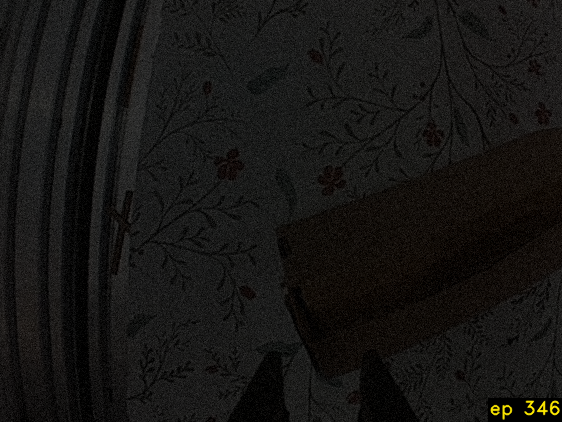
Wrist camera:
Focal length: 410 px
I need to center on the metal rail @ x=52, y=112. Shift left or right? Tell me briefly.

Hmm, left.

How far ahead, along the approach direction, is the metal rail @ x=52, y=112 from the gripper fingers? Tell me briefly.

I'd say 15.8 cm.

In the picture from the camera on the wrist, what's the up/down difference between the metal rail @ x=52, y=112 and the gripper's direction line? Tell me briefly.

Target offset 1.8 cm up.

